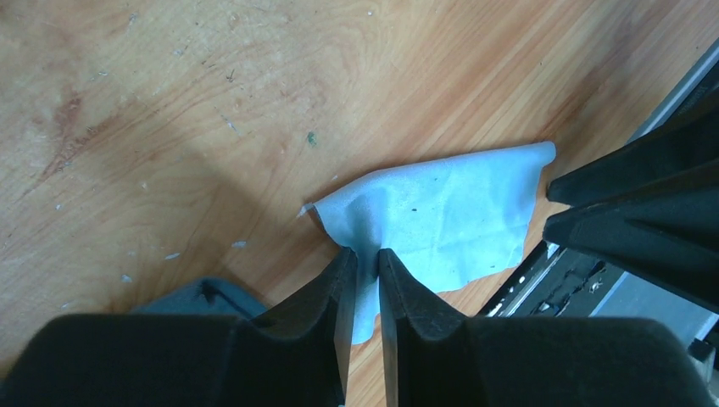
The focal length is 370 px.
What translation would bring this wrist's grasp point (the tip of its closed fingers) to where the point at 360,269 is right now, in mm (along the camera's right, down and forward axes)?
(-2, 8, 5)

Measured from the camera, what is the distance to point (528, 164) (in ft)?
0.61

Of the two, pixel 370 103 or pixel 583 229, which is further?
pixel 583 229

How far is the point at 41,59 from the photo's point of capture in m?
0.09

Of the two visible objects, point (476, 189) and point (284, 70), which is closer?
point (284, 70)

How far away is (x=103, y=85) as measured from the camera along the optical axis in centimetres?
9.2

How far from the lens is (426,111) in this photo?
0.480ft

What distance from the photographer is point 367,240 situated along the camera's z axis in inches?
5.90

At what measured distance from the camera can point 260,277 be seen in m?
0.14

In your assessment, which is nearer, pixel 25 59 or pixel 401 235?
pixel 25 59

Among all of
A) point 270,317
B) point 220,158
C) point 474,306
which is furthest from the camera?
point 474,306

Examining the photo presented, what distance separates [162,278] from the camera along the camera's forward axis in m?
0.12

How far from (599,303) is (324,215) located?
11.17 inches

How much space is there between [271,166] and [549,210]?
0.17m

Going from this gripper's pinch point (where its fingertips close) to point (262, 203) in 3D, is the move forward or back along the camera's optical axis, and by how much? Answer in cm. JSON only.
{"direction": "back", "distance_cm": 2.4}

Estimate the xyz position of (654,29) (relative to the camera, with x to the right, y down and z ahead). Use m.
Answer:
(0.165, -0.102, 0.206)

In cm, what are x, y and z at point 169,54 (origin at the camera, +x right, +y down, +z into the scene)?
(-5.3, -4.1, 9.7)

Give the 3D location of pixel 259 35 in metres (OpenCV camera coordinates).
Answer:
(-0.031, -0.050, 0.106)

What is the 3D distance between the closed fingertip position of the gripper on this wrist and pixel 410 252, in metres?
0.03

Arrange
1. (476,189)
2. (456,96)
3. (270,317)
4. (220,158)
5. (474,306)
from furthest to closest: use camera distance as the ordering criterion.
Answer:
(474,306) → (476,189) → (456,96) → (220,158) → (270,317)

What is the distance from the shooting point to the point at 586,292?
0.931 ft

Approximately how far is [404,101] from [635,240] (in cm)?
11.9

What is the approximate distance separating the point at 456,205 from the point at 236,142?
10.3 centimetres

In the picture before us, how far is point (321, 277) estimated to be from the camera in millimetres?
106

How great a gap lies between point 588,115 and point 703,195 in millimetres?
84

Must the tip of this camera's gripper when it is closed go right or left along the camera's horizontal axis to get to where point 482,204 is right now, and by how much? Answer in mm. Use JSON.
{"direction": "right", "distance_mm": 58}

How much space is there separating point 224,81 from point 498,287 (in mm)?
189
